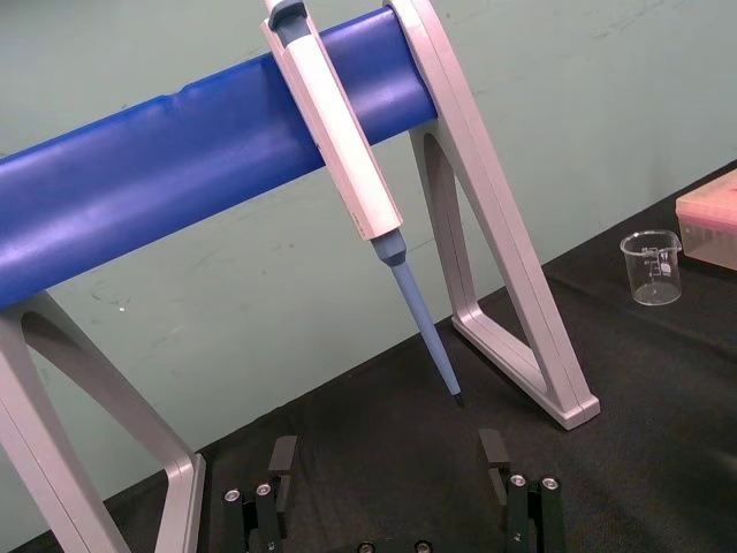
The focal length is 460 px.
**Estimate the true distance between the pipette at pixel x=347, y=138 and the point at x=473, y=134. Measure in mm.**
Approximately 76 mm.

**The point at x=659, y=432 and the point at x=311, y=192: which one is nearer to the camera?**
The point at x=659, y=432.

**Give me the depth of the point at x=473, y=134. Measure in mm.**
Approximately 253 mm.

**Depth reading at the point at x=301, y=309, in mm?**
Approximately 686 mm.

